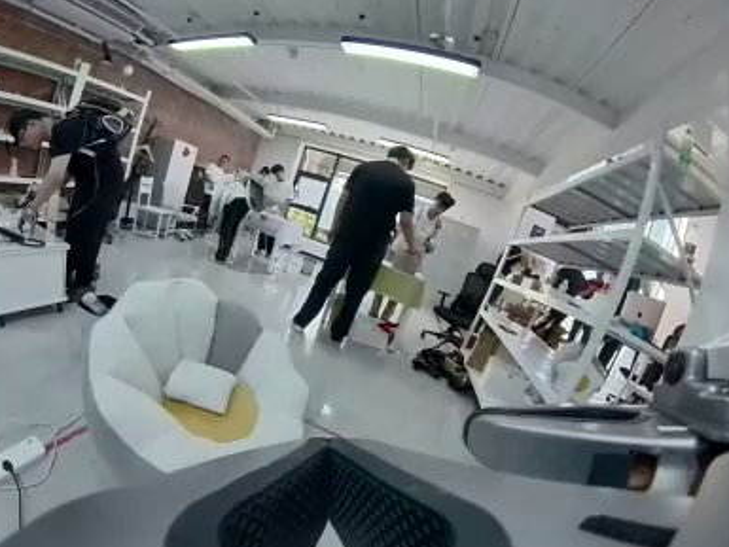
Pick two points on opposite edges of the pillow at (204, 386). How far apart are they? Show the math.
Actual size ~ 23.1 cm
Edges: (169, 375), (231, 395)
Size in pixels = sqrt((231 - 169)**2 + (395 - 375)**2) = 65 px
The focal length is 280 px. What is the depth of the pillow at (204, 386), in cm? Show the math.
Depth = focal length * actual size / size in pixels = 280 * 23.1 / 65 = 99.5 cm
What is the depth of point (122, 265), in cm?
248.9
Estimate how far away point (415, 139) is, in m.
4.448
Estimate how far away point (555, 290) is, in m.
1.674
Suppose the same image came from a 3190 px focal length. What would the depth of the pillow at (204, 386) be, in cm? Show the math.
Depth = focal length * actual size / size in pixels = 3190 * 23.1 / 65 = 1133.7 cm
